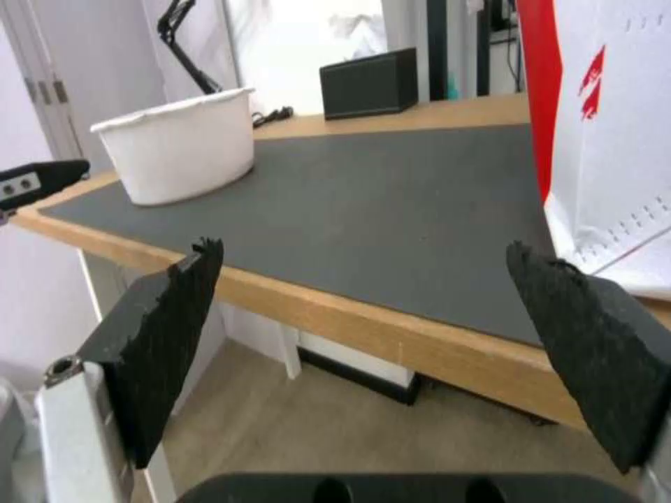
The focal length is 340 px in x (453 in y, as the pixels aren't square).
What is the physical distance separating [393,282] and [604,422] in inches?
6.49

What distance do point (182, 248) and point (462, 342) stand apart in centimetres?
27.4

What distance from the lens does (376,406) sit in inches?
48.22

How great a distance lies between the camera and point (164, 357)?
0.089 metres

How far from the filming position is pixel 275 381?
140.0 centimetres

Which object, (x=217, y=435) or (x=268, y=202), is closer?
(x=268, y=202)

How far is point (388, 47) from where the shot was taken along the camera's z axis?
0.880 metres

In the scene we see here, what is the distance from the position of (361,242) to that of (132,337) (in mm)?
237

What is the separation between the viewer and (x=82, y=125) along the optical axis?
1.027m

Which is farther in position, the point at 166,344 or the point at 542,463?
the point at 542,463

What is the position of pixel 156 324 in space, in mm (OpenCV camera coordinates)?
(-45, 14, 87)

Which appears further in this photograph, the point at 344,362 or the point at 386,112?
the point at 344,362

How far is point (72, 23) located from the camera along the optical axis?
1.004m

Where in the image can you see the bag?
[608, 140]

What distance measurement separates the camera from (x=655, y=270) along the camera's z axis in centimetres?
16.5

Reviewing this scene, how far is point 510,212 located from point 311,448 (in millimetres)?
1010

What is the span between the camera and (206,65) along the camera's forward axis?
114.7cm

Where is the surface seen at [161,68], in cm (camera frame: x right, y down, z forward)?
(-66.2, -51.6, 129.4)
